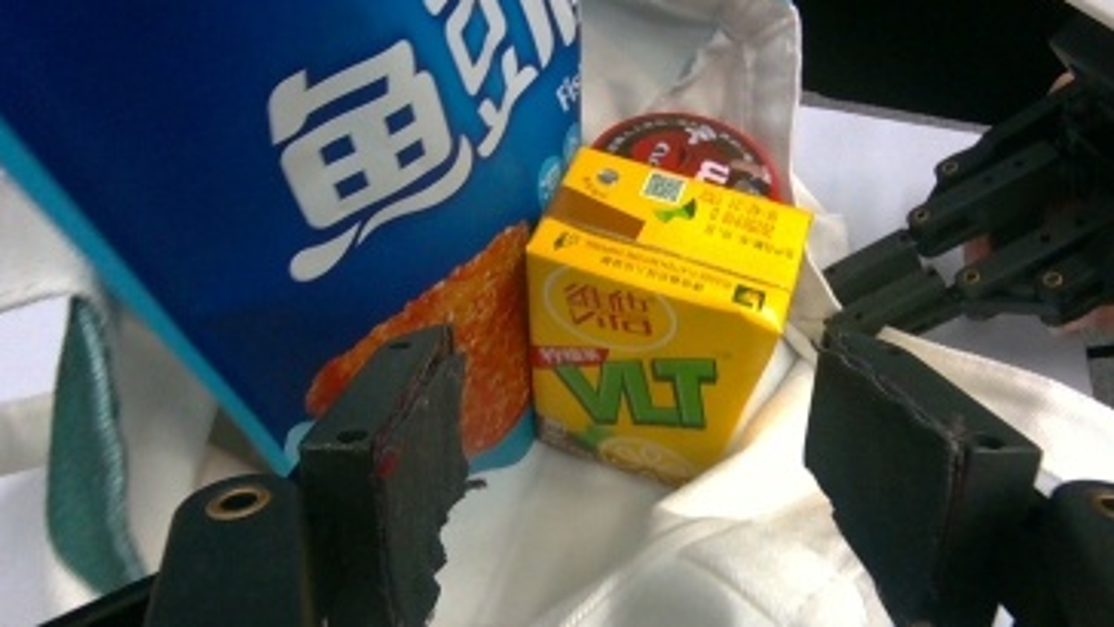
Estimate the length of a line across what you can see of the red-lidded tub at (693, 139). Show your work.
Actual size ≈ 5.6 cm
Edges: (619, 125), (776, 168)
Size in pixels = sqrt((776 - 619)^2 + (168 - 125)^2) = 163 px
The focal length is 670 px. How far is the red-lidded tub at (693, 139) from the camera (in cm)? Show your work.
Depth = focal length * actual size / size in pixels = 670 * 5.6 / 163 = 23.0 cm
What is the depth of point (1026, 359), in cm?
27.5
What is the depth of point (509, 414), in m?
0.216
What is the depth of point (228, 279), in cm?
11.5
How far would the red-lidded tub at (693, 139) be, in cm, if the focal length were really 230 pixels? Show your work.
Depth = focal length * actual size / size in pixels = 230 * 5.6 / 163 = 7.9 cm
